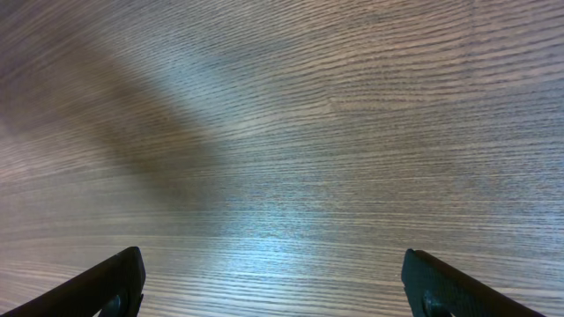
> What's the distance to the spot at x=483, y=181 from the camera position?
161mm
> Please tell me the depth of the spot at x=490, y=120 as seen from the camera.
151mm
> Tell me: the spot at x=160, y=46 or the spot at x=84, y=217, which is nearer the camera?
The spot at x=160, y=46
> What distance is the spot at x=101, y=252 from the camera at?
320mm
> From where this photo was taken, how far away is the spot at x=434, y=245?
181mm
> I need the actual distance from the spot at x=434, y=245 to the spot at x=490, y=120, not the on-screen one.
83mm
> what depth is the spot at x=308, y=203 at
206mm
